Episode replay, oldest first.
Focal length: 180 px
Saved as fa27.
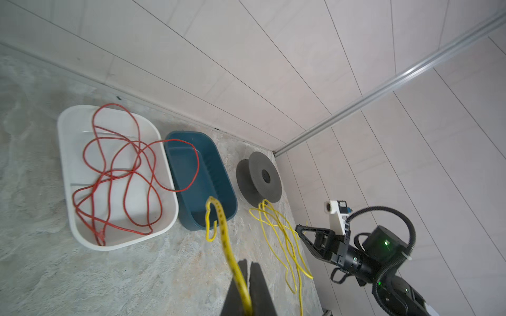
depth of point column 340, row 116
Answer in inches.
approx. 32.4 inches
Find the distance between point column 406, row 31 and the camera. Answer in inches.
approx. 20.7 inches
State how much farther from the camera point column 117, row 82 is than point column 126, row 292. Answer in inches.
approx. 5.7 inches
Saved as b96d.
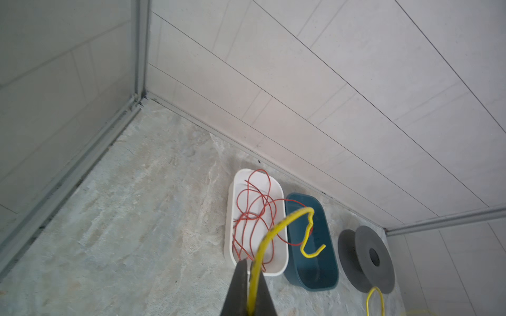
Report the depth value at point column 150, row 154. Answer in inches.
approx. 17.6 inches
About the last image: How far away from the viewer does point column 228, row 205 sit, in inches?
approx. 18.3 inches
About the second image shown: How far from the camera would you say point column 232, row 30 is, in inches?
approx. 15.3 inches
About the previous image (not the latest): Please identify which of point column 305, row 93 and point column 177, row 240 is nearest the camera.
point column 177, row 240
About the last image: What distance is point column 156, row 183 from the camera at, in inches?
approx. 16.7 inches
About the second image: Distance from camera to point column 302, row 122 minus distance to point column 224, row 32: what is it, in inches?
approx. 5.4 inches
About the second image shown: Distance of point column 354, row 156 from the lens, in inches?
approx. 23.2 inches
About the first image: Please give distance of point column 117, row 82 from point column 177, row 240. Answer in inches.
approx. 15.8 inches
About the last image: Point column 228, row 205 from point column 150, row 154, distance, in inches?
approx. 9.1 inches
